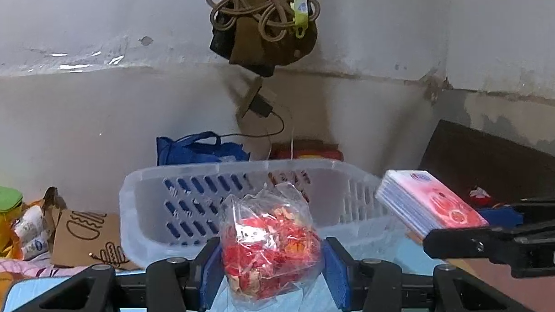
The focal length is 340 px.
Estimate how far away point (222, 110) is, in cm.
103.8
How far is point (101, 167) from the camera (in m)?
0.94
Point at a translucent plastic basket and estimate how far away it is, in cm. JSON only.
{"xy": [170, 205], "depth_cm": 38.5}
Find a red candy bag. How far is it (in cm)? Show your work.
Location: (271, 244)
Edges: (222, 256), (315, 233)
Span in the image = sqrt((315 - 222)**2 + (256 - 233)**2) = 96 px
Real span ~ 3.8 cm
Depth = focal length * real span / span in the image = 340 * 3.8 / 96 = 13.5 cm
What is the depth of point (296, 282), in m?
0.12
